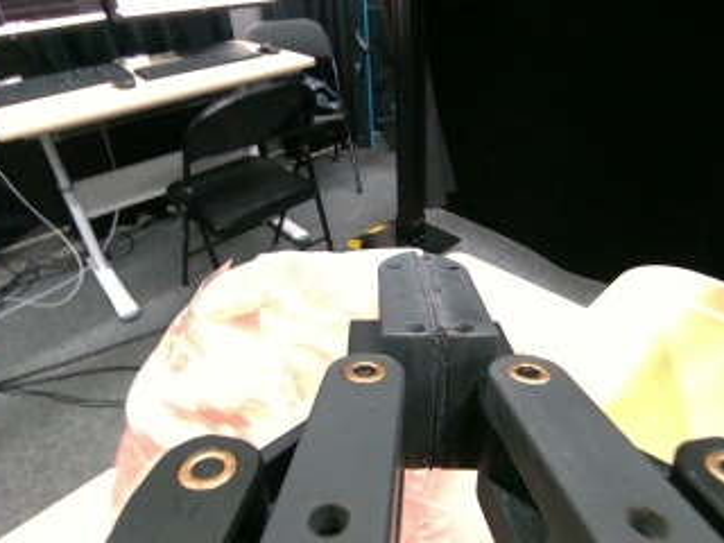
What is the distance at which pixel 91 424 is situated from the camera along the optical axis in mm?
1423

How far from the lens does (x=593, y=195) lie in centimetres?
142.9

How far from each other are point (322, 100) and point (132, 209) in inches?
39.88

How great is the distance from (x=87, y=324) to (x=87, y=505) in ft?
4.72

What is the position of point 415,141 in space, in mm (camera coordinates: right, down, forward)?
(197, -479, 1802)

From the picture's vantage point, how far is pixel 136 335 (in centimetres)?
172.4

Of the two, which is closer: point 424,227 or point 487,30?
point 487,30

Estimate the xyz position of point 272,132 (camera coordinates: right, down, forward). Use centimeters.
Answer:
(-27.3, -42.7, 151.5)

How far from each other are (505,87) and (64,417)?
1647 mm

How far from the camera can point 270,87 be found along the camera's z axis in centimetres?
134.5

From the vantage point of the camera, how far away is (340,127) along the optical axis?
2538mm

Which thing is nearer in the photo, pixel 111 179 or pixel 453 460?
pixel 453 460

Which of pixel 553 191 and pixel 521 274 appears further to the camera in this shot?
pixel 521 274

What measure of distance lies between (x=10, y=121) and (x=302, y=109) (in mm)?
807

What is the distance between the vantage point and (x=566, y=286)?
5.398 feet

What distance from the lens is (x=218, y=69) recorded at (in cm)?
174.1

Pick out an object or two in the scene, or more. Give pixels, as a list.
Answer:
- bag (250, 340)

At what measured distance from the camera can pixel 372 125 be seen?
107.92 inches
